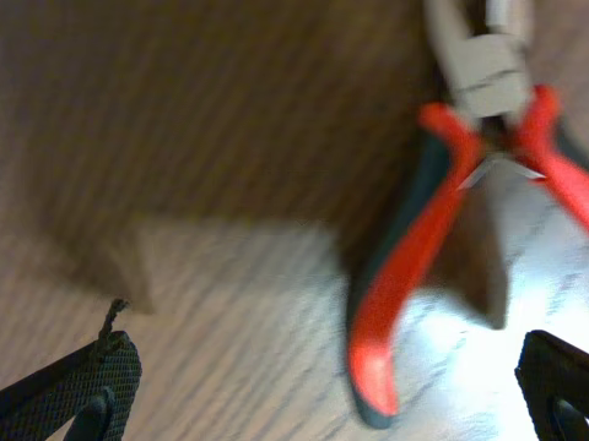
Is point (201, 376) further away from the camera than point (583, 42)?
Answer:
yep
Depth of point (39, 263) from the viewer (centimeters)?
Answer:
11.2 cm
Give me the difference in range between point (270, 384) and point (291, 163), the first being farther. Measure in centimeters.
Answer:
2.2 cm
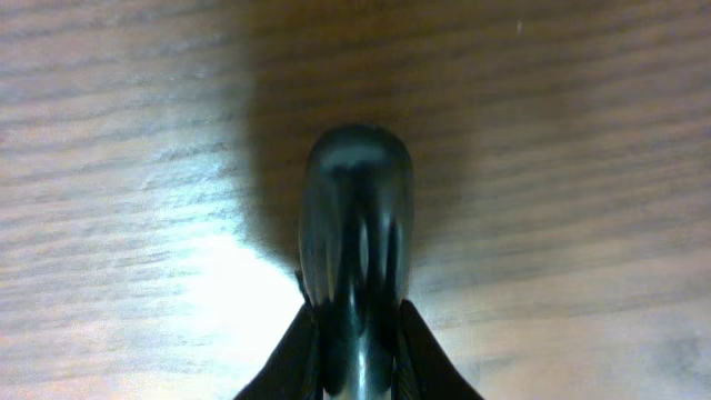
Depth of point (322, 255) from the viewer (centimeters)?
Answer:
7.8 cm
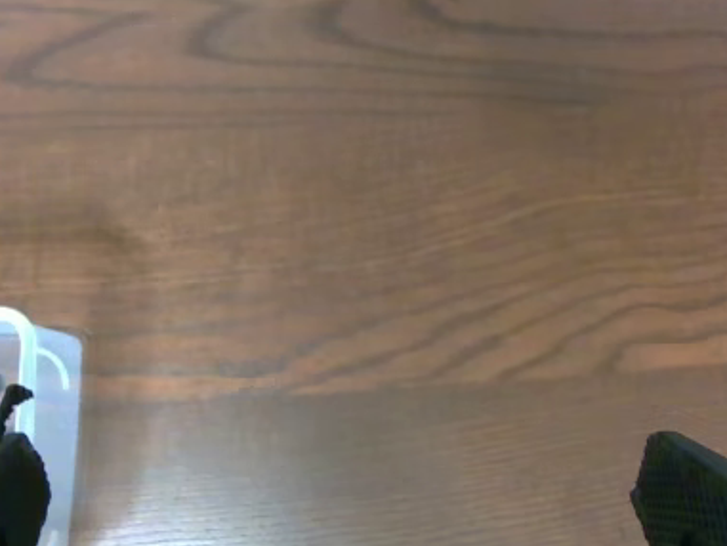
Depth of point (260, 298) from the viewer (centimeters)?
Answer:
42.7 cm
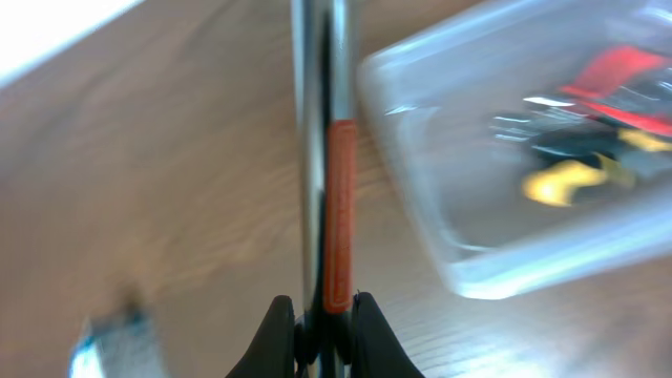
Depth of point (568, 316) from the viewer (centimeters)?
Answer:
29.4 cm
